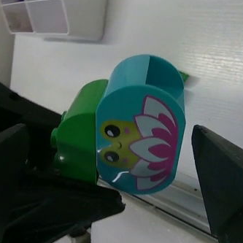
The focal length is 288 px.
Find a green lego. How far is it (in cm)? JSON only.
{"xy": [79, 127], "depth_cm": 12.9}
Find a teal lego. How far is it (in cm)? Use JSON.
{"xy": [143, 133], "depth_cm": 12.4}
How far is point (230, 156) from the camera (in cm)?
9.8
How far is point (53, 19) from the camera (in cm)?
44.2
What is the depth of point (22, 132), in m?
0.142
